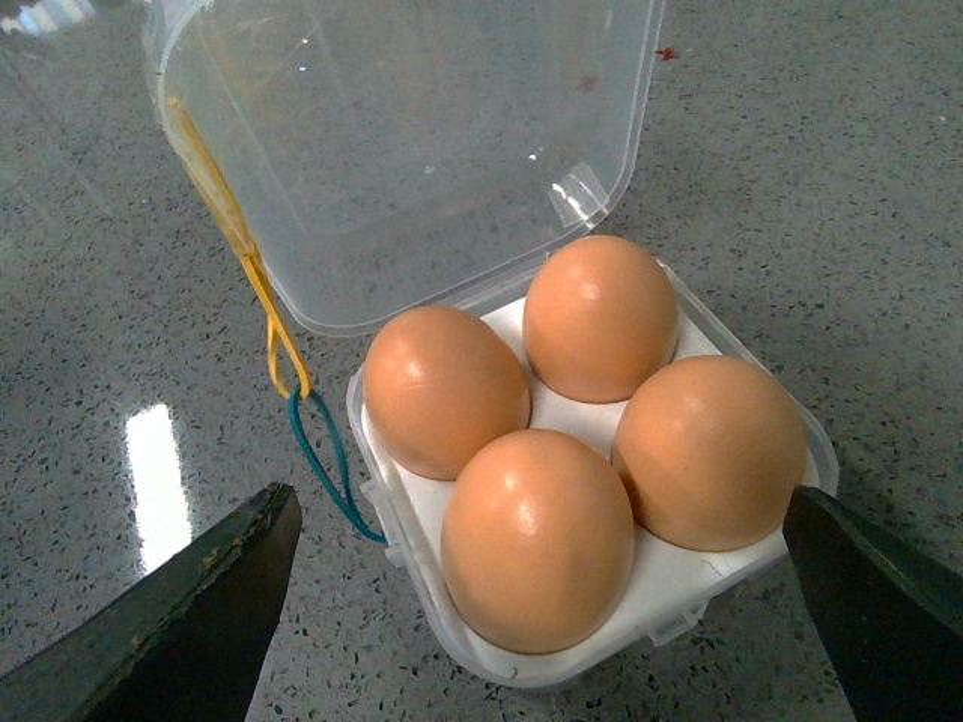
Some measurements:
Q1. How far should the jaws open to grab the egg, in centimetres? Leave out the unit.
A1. 4.0

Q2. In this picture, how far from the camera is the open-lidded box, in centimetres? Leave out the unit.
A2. 12.4

